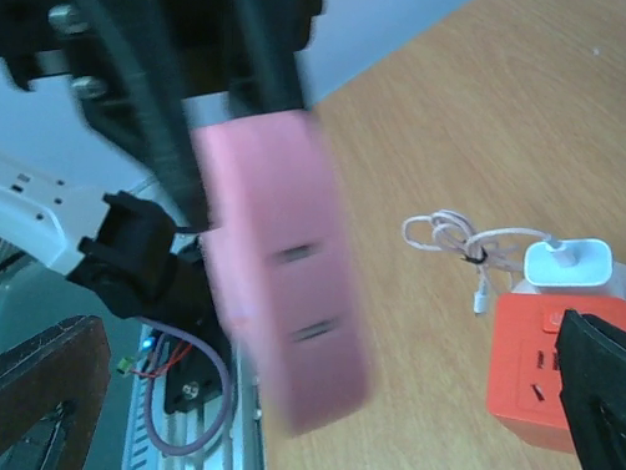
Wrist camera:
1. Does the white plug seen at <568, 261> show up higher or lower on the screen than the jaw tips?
higher
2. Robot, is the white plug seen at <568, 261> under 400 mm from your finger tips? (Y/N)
Y
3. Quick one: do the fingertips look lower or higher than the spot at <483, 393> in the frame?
higher
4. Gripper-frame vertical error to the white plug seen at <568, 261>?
down: 82 mm
